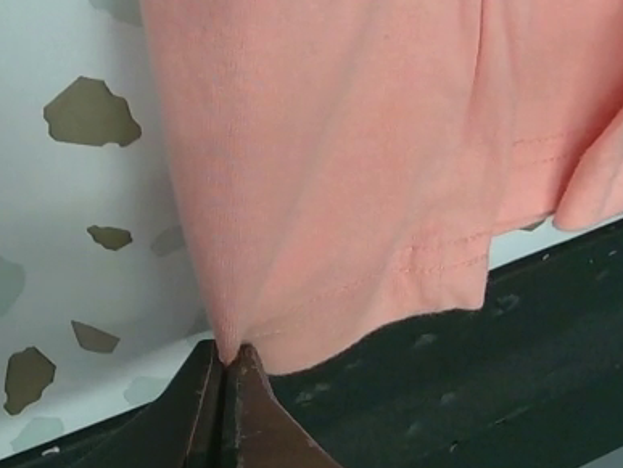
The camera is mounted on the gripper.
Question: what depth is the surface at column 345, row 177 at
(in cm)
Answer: 14.6 cm

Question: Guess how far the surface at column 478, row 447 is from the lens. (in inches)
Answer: 9.0 in

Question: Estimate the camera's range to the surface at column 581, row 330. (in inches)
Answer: 8.8 in

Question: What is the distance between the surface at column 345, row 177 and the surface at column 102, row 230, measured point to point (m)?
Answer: 0.057 m

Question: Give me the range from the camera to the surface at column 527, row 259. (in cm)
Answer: 20.2 cm

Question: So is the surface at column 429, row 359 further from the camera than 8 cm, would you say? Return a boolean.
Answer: true

